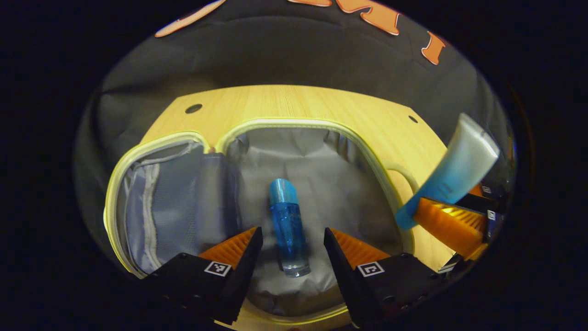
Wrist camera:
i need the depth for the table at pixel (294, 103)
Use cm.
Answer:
The estimated depth of the table at pixel (294, 103) from the camera is 38.3 centimeters.
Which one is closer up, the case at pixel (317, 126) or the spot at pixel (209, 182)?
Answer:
Out of the case at pixel (317, 126) and the spot at pixel (209, 182), closest to the camera is the spot at pixel (209, 182).
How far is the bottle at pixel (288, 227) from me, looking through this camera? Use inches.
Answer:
From the viewpoint of this photo, the bottle at pixel (288, 227) is 5.8 inches away.
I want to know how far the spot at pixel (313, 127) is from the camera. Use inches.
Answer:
Looking through the camera, the spot at pixel (313, 127) is about 9.3 inches away.
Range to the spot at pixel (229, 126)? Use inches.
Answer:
The camera is separated from the spot at pixel (229, 126) by 11.8 inches.
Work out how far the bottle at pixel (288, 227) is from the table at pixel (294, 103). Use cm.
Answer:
As the crow flies, the bottle at pixel (288, 227) to the table at pixel (294, 103) is 36.8 centimeters.
